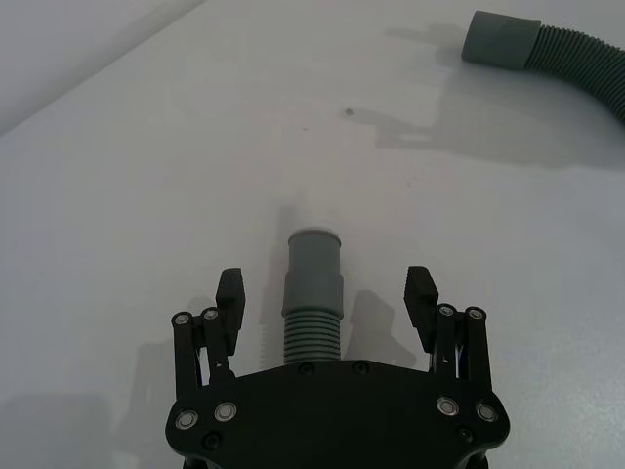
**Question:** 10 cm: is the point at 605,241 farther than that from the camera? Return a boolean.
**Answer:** True

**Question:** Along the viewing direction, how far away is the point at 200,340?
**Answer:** 13.9 cm.

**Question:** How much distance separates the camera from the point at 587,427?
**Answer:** 15.2 cm.

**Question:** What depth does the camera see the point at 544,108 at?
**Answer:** 24.7 cm.

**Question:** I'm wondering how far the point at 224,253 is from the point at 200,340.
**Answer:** 7.4 cm.

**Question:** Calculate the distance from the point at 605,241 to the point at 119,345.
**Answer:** 25.0 cm.

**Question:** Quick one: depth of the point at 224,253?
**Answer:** 20.7 cm.

